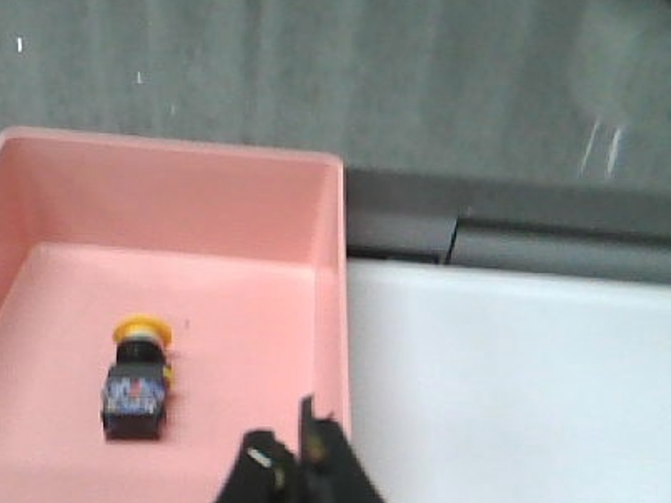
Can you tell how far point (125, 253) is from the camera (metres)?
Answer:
0.618 metres.
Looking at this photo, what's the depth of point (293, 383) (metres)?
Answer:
0.539 metres.
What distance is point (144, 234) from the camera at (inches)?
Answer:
23.9 inches.
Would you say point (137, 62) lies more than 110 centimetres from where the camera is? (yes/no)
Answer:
No.
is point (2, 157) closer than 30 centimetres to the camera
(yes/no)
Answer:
No.
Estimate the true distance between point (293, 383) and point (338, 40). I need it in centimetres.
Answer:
37.0 centimetres.
